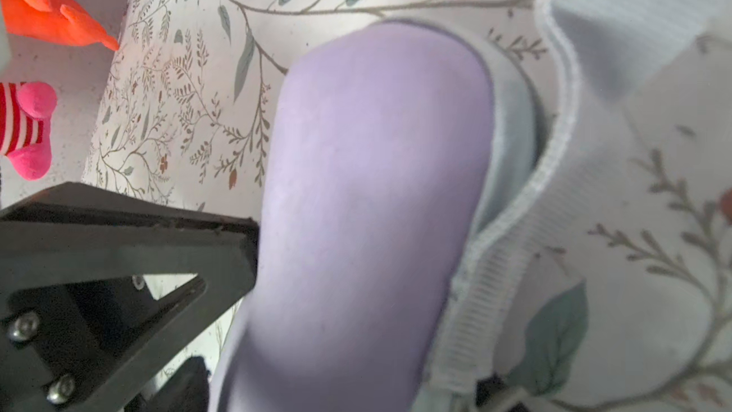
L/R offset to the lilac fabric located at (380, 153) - Right by 0.9 centimetres.
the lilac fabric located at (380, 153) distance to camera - 7.8 centimetres.
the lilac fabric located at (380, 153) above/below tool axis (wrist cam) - Up by 5.5 centimetres.
